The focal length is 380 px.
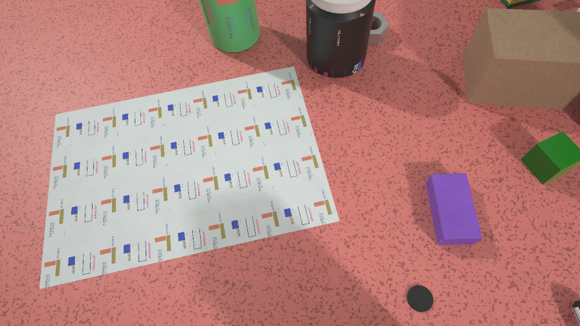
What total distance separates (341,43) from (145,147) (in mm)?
247

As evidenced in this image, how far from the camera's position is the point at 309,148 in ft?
1.39

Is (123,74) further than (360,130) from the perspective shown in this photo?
Yes

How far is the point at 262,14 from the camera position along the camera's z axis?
52.9 centimetres

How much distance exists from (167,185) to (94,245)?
0.09 metres

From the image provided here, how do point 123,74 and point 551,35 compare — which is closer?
point 551,35

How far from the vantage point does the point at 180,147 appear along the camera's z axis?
433 millimetres

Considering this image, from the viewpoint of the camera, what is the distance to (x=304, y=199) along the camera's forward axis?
0.40 meters

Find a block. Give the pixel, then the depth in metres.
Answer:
(552, 157), 0.368 metres

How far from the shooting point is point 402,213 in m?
0.38

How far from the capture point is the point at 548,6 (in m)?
0.51

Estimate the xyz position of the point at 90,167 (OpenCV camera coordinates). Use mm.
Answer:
(-223, 5, 427)

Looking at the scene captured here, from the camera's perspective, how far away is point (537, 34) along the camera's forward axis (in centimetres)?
38.8

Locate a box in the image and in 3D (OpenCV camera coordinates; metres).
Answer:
(524,59), at (0.229, -0.102, 0.374)

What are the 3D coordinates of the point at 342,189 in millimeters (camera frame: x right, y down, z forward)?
(54, 28, 399)

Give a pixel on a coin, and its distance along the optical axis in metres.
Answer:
(419, 298), 0.343 metres

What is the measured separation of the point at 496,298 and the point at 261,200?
236mm

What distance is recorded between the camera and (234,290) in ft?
1.17

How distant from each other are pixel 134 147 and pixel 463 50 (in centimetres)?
41.6

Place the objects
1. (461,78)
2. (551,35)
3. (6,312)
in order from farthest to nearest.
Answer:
(461,78), (551,35), (6,312)
